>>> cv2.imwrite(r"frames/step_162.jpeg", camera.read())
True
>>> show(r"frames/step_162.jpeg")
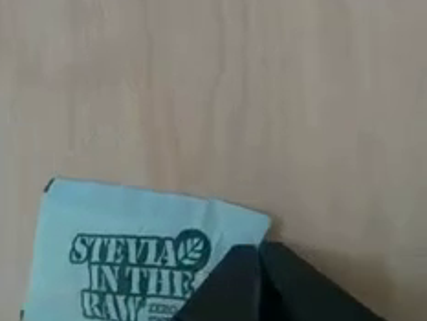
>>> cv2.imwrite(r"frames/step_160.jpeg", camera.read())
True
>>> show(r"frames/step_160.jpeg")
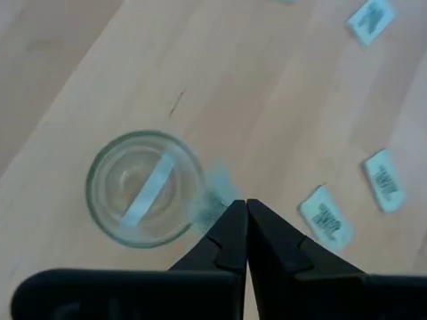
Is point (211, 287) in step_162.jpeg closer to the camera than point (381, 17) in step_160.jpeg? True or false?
True.
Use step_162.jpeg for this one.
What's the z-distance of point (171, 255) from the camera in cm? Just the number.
11.3
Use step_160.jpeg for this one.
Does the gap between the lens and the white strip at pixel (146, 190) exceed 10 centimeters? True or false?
True.
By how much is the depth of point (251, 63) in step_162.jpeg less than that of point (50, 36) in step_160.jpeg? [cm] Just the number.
9.2
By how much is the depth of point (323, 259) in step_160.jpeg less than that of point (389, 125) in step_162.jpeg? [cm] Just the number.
3.2
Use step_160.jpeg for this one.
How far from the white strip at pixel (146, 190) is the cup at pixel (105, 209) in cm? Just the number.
3.2
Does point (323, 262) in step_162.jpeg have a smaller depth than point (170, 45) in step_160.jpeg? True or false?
True.
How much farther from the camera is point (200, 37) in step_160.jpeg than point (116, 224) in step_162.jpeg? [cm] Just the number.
11.8
